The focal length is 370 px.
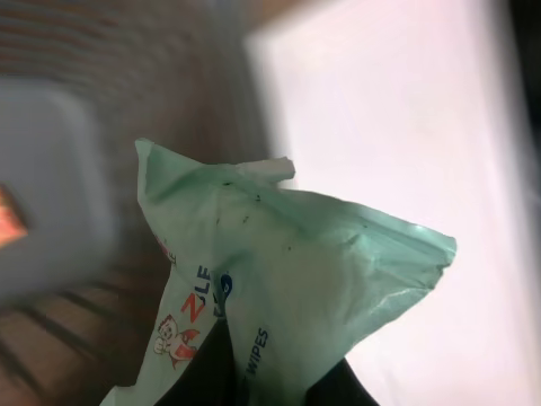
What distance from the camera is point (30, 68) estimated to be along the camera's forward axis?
368 mm

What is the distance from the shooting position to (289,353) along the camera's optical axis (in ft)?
0.224

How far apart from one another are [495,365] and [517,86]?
0.368 metres

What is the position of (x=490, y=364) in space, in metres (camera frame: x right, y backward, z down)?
(0.304, -0.504, 0.223)

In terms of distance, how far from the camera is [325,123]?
586mm

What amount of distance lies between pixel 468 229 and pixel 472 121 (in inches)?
5.51

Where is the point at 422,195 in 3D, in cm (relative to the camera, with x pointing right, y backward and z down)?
(21.2, -51.5, -1.0)

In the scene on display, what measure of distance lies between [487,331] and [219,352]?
54.5cm

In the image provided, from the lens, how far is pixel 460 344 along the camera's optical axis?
0.526 metres

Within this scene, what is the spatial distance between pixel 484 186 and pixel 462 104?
107mm

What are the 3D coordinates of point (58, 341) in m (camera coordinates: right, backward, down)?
(-0.228, -0.386, 0.148)

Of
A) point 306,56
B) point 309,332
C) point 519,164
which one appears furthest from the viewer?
point 306,56

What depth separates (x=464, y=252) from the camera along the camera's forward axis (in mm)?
494

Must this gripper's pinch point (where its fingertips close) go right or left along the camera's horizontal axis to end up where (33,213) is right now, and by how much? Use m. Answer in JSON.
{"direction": "left", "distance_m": 0.248}

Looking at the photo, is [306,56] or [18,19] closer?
[18,19]

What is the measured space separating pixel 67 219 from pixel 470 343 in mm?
551

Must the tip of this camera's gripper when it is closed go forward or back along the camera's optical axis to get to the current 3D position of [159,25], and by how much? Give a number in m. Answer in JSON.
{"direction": "forward", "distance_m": 0.238}

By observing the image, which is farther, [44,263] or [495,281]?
[495,281]

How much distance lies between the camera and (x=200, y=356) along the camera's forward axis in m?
0.069

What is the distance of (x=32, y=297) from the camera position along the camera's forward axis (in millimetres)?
372

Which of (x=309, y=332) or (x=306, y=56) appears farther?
(x=306, y=56)

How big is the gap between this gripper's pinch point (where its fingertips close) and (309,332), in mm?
30

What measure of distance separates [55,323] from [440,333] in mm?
510

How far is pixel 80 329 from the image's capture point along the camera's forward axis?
40.2 cm

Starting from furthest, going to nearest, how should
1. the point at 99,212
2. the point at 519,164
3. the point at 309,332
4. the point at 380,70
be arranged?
1. the point at 380,70
2. the point at 519,164
3. the point at 99,212
4. the point at 309,332

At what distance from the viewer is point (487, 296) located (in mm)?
487

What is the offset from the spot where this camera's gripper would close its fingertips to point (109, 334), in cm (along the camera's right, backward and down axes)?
(-18.5, -32.7, 11.9)
